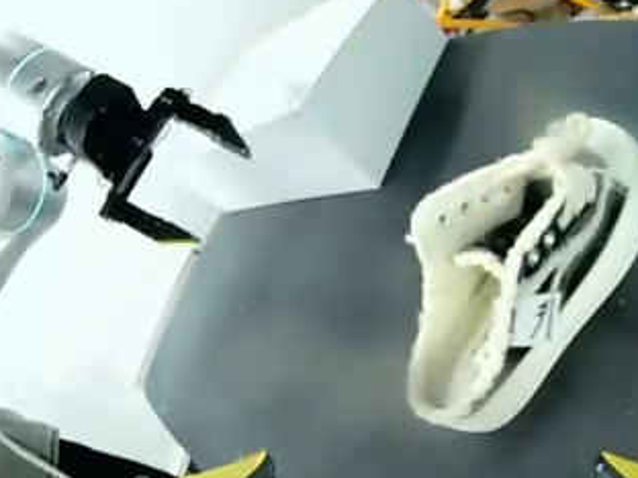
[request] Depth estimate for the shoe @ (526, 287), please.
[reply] Maybe 223 mm.
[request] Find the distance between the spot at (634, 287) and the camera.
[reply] Approximately 237 mm.
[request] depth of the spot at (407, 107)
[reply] Approximately 529 mm.
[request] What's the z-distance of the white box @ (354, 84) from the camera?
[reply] About 469 mm.
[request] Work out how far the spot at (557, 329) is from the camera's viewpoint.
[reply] I'd estimate 237 mm.
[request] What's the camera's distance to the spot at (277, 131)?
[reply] Looks like 469 mm.
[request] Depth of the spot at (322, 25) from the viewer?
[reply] It's roughly 616 mm from the lens.
